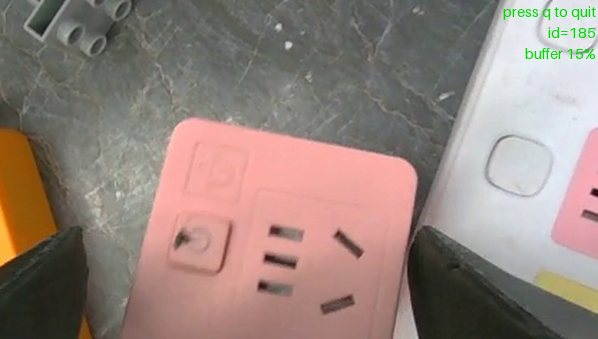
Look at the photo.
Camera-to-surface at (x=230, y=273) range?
About 13.7 cm
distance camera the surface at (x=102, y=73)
About 22.7 cm
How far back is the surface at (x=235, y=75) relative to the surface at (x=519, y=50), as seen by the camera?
About 4.3 cm
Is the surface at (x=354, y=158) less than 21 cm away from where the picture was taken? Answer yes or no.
Yes
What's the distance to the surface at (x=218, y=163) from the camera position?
About 14.2 cm
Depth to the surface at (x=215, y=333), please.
About 13.6 cm
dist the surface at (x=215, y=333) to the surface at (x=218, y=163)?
About 3.8 cm
